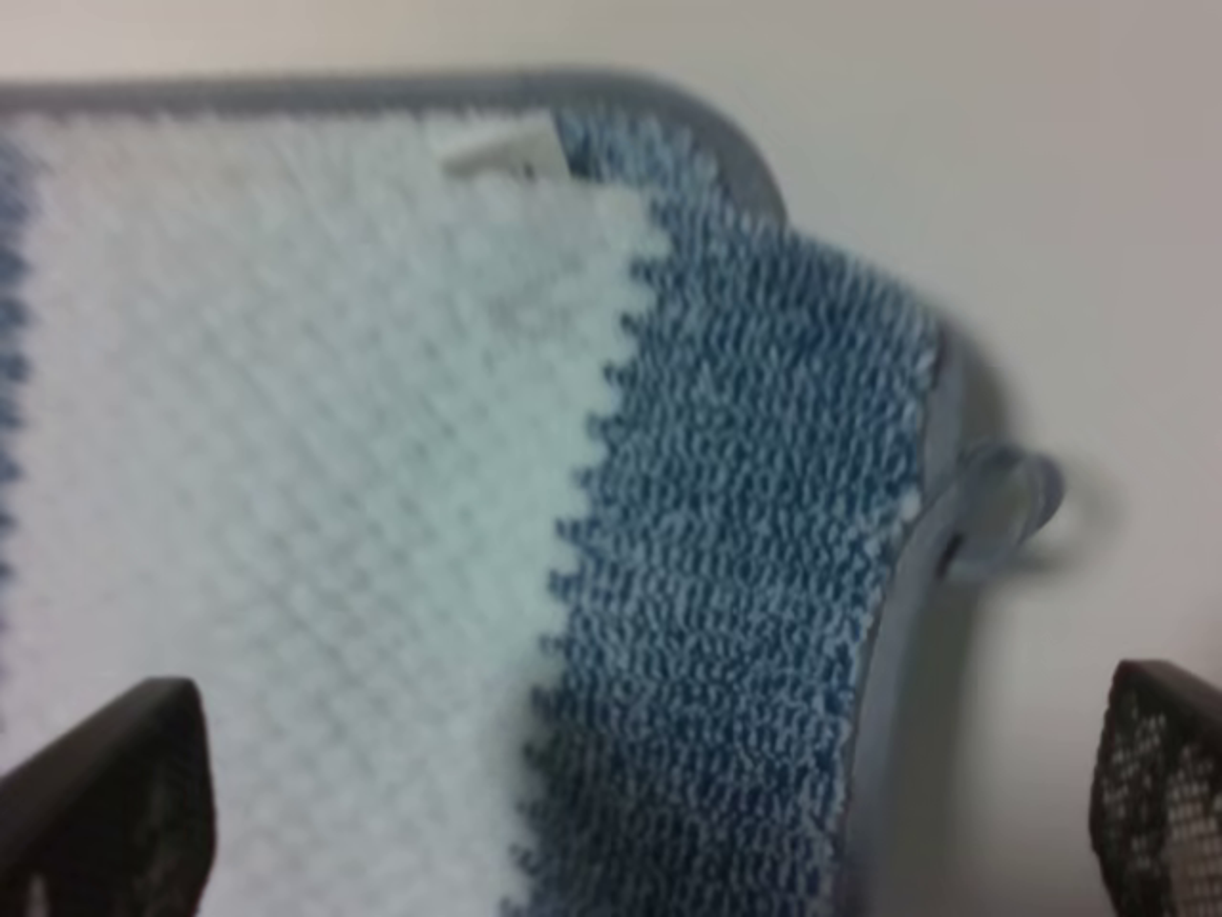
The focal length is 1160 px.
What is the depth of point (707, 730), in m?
0.169
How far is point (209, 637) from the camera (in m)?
0.184
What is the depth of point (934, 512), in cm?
17.4
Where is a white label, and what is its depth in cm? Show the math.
Position in the image: (524, 148)
Edge pixels: (445, 147), (560, 147)
Size in pixels = 560 - 445 = 115 px
True size ≈ 1.9 cm
Distance = focal length × true size / size in pixels = 1160 × 1.9 / 115 = 19.2 cm
